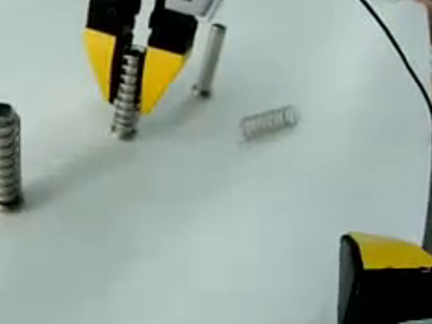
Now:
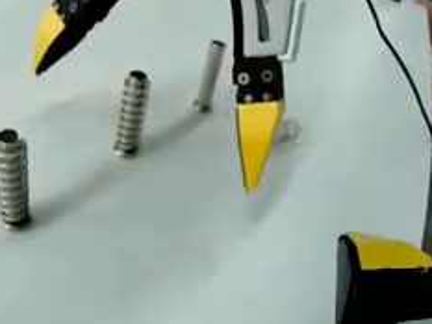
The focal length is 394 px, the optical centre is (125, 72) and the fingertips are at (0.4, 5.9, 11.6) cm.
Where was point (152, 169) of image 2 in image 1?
[149, 153]
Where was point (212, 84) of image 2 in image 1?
[212, 68]
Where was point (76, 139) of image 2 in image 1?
[73, 121]
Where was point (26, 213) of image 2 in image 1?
[18, 193]
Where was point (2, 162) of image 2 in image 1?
out of view
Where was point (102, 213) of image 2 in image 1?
[97, 197]
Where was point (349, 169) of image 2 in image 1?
[349, 159]
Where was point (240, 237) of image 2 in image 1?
[236, 228]
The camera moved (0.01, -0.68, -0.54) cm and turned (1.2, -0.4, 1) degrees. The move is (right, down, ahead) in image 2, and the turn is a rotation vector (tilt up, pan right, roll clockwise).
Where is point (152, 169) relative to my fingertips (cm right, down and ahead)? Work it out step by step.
In image 1: (149, 153)
Lens distortion: small
With the camera's turn undone = (149, 153) rotated by (-1.2, 0.4, -1) degrees = (153, 161)
Parallax in y = 161 - 169 = -8 px, too small to triangulate
Depth ≈ 24.2 cm
Right of the camera = (x - centre x) × depth / focal length = (152 - 125) × 24.2 / 394 = 1.7 cm
Down from the camera = (y - centre y) × depth / focal length = (169 - 72) × 24.2 / 394 = 6.0 cm
From the fingertips = (right, down, depth) - fingertips = (1.7, 6.0, 24.2) - (0.4, 5.9, 11.6) = (1.3, 0.1, 12.6) cm
Between the fingers? no
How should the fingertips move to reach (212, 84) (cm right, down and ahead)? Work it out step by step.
In image 1: (212, 68)
Lens distortion: small
With the camera's turn undone = (212, 68) rotated by (-1.2, 0.4, -1) degrees = (215, 75)
Parallax in y = 75 - 84 = -9 px, too small to triangulate
Depth ≈ 30.0 cm
Right of the camera = (x - centre x) × depth / focal length = (212 - 125) × 30.0 / 394 = 6.6 cm
Down from the camera = (y - centre y) × depth / focal length = (84 - 72) × 30.0 / 394 = 0.9 cm
From the fingertips = (right, down, depth) - fingertips = (6.6, 0.9, 30.0) - (0.4, 5.9, 11.6) = (6.2, -5.0, 18.4) cm
Between the fingers? no
